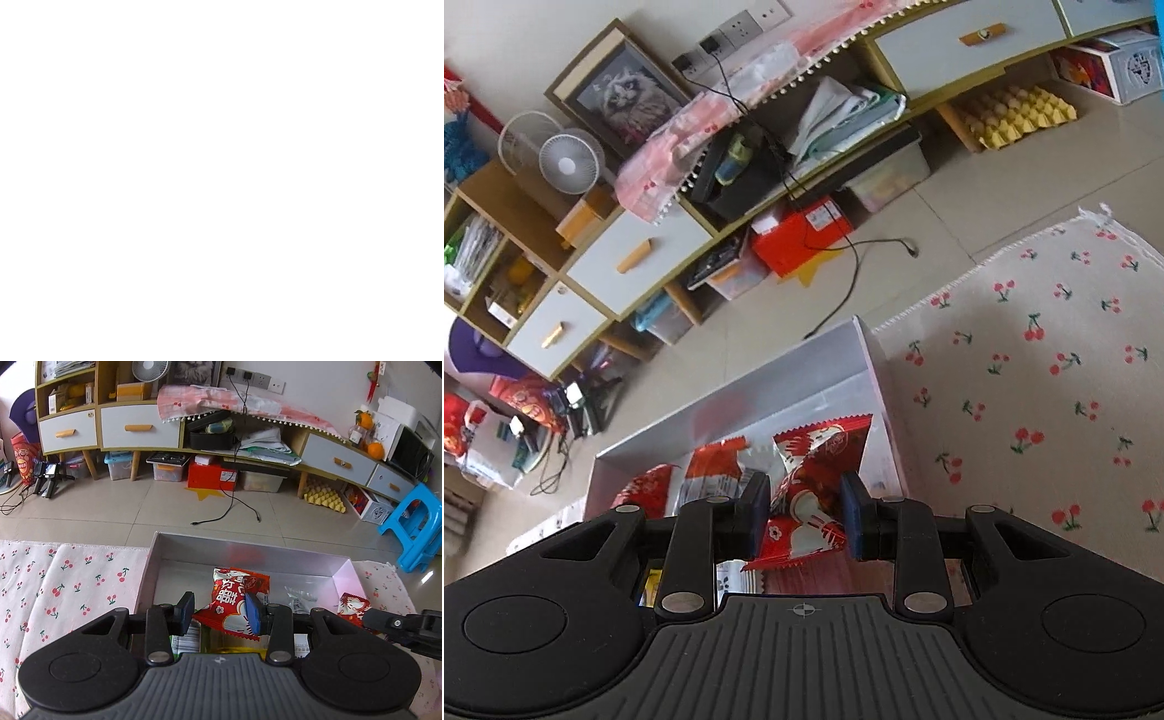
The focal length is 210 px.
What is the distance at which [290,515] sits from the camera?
0.924 m

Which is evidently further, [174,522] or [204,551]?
[174,522]

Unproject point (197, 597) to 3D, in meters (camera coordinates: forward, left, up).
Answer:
(0.211, 0.024, -0.051)

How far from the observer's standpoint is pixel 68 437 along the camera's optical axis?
2.184ft

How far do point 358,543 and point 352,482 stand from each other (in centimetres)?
33.8

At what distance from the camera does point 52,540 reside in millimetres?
621

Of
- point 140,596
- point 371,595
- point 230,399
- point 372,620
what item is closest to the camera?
point 372,620

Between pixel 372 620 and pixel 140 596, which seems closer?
pixel 372 620

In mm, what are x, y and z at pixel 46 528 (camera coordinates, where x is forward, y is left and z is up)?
(650, 743, 87)

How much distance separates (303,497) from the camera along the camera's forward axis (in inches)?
41.13

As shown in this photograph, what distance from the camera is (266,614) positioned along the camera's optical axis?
0.104 metres

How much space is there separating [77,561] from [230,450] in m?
0.771

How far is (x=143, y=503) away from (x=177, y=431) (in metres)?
0.336

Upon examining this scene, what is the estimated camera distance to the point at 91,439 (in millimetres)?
706

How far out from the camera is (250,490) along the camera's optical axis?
3.278ft

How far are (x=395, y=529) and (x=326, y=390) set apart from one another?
888 millimetres

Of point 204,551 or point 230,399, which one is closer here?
point 204,551

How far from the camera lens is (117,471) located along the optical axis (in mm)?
884

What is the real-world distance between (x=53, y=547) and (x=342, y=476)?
1.165 meters

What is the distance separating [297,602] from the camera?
0.201 m

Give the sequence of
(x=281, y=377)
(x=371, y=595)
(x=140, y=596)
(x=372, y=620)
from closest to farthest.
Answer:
(x=372, y=620) → (x=140, y=596) → (x=371, y=595) → (x=281, y=377)

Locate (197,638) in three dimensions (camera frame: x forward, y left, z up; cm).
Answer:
(13.8, 1.6, -6.5)

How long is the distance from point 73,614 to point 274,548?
0.236 metres
